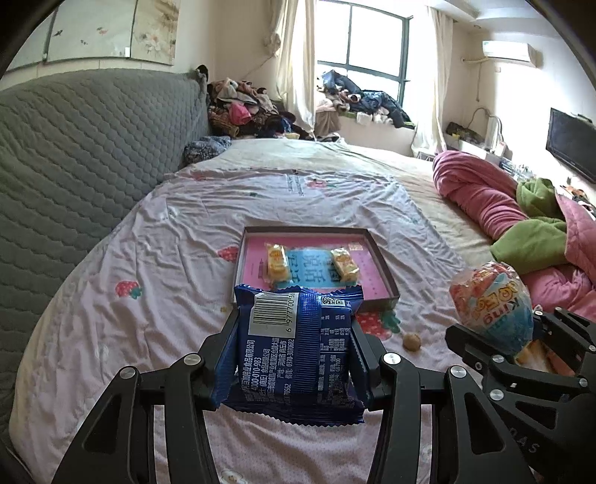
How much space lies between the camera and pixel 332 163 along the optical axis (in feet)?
3.578

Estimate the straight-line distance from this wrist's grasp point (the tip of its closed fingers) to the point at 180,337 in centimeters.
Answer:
27.8

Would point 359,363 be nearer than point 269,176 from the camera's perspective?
Yes

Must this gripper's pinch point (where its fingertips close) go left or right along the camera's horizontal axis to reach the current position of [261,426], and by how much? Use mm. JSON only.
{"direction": "left", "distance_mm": 41}

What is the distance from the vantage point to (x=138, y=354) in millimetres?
279

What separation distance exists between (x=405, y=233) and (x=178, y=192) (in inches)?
29.15

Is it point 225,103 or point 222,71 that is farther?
point 222,71

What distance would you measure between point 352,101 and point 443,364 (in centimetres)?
292.8

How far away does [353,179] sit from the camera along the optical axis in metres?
0.895

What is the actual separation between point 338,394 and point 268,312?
4.9 centimetres

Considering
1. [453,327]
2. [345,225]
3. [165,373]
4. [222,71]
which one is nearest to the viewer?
[165,373]

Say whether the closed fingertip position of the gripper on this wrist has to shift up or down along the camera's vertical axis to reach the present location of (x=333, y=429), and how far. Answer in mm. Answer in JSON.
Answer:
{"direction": "down", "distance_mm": 183}

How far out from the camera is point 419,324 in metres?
0.362

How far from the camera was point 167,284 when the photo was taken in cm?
40.6

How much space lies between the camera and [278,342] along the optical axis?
0.096 m

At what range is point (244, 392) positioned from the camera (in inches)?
3.45

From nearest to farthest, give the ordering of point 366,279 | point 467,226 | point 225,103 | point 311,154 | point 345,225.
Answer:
point 366,279
point 345,225
point 467,226
point 311,154
point 225,103

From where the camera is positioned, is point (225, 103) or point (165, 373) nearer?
point (165, 373)

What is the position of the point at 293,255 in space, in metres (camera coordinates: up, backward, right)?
(0.000, -0.503, -0.003)

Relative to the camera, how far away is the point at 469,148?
6.325 feet

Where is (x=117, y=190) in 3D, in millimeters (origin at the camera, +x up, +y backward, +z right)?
(224, -596, -611)

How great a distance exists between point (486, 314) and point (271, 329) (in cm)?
12.1

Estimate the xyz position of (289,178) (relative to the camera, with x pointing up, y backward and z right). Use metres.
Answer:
(0.288, -0.837, -0.019)

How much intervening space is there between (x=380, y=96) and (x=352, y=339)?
3.178m

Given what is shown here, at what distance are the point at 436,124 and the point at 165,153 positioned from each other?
2810 mm

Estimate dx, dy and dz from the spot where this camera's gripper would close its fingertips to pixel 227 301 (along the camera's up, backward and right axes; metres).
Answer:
(-0.048, -0.268, -0.121)

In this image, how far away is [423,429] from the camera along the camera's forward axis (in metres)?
0.210
